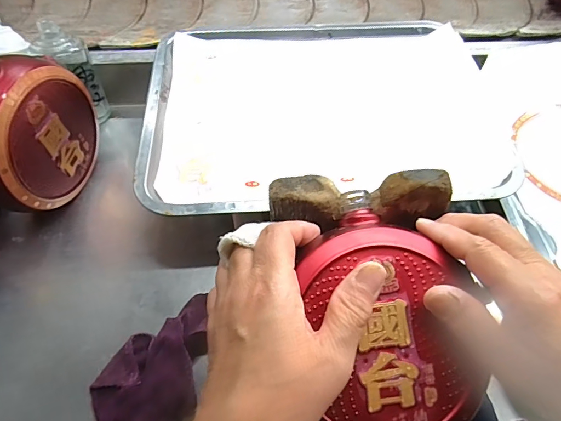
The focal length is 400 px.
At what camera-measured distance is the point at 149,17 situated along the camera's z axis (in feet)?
1.758

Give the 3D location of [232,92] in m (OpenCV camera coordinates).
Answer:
(-0.052, -0.130, 0.443)

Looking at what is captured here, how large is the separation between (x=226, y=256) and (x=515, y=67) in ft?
1.419

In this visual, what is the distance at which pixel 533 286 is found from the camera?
7.87 inches

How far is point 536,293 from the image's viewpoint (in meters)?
0.197

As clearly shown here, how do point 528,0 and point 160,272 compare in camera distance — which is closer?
point 160,272

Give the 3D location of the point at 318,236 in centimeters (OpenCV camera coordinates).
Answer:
(2.6, 1.7, 26.6)

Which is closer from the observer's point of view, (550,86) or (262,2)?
(550,86)

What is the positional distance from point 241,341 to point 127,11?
1.686ft

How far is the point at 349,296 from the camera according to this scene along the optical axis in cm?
20.8

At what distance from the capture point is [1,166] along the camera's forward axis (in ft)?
1.078

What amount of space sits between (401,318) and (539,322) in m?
0.069

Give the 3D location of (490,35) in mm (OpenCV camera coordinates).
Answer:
(275, -229, 511)

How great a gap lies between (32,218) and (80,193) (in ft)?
0.167

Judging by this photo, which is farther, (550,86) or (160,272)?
(550,86)

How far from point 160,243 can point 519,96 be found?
0.430m

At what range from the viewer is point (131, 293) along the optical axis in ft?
1.216

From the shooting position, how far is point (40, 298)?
1.231 ft

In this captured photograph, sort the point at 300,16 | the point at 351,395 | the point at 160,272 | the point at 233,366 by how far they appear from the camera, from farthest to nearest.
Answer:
1. the point at 300,16
2. the point at 160,272
3. the point at 351,395
4. the point at 233,366

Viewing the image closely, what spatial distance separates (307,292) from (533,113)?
0.387 metres

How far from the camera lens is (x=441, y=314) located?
8.69 inches

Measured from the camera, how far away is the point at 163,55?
0.443 m

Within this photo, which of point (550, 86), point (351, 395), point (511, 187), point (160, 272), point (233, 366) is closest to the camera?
point (233, 366)
